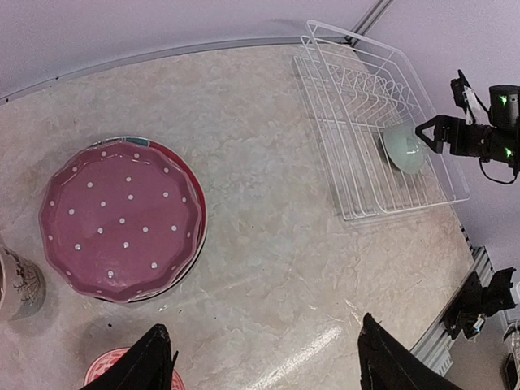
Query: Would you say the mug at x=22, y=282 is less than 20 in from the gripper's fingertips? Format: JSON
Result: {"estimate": true}
